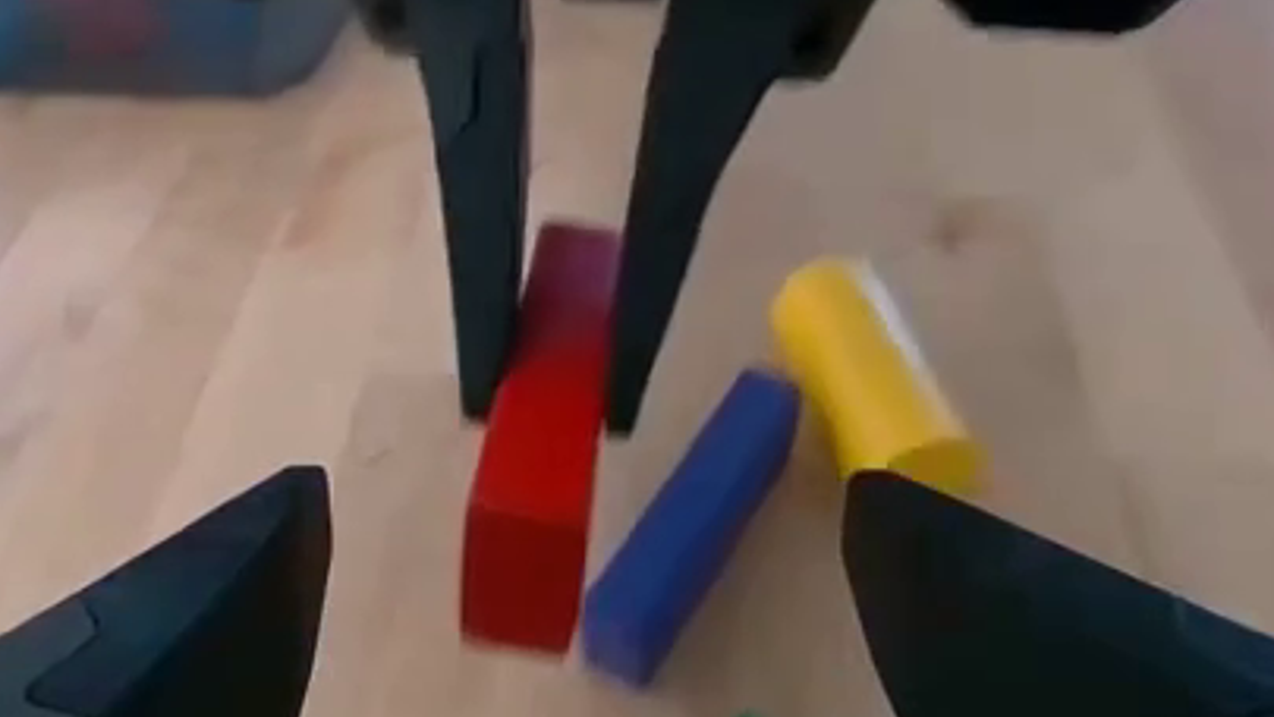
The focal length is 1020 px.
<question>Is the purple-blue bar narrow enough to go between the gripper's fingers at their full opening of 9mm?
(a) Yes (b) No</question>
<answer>b</answer>
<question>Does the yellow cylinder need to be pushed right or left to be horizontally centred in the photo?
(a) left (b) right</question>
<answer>a</answer>
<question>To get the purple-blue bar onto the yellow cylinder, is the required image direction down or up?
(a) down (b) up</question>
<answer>b</answer>
